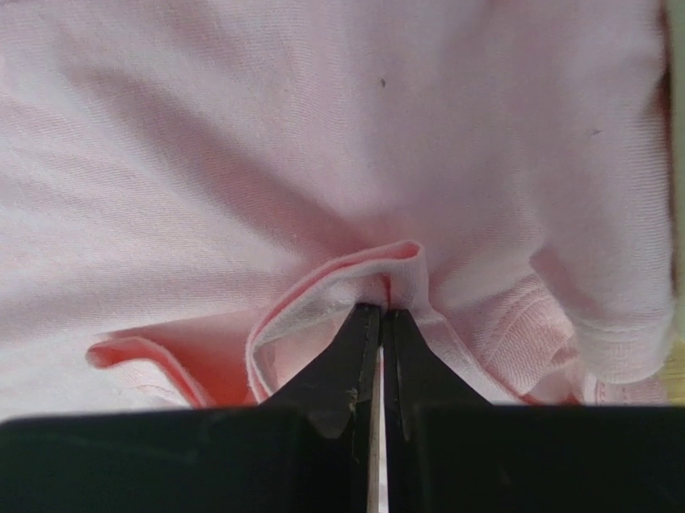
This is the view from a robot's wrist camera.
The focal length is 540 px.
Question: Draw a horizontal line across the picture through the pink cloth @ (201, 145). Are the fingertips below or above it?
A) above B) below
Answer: B

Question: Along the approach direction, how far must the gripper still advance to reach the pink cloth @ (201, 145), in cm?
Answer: 2.1 cm

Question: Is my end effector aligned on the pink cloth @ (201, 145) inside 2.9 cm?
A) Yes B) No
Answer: B

